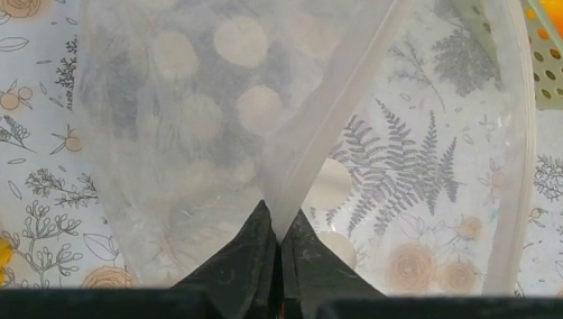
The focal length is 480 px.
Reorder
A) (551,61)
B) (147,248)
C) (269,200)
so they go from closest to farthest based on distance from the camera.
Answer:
(269,200)
(551,61)
(147,248)

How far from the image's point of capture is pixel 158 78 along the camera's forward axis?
0.33 metres

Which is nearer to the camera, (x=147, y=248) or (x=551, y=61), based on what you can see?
(x=551, y=61)

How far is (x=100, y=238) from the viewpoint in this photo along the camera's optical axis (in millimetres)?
324

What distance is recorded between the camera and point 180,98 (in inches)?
13.13

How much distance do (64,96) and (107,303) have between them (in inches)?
12.32

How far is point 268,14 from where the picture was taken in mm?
340

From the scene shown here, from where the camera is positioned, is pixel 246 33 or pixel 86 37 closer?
pixel 86 37

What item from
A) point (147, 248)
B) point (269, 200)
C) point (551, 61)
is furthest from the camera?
point (147, 248)

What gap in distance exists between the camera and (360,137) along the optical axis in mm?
350

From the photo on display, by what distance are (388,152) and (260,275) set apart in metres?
0.28

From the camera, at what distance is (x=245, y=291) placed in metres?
0.08

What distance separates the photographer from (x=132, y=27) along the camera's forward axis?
32.9 cm

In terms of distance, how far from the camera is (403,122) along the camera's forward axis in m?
0.35

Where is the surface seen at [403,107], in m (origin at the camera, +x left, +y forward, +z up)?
(-0.090, 0.353, 0.038)

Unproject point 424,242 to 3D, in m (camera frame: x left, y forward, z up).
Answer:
(-0.108, 0.363, -0.062)

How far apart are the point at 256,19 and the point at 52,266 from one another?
0.22 m

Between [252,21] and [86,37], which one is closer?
[86,37]

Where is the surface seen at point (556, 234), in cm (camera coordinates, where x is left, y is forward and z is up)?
(-22.0, 38.2, -6.0)

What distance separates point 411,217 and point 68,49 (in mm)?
266

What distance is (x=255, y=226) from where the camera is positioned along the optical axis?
0.385 feet

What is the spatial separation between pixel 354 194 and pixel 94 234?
0.597 ft

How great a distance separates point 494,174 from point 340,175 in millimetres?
123
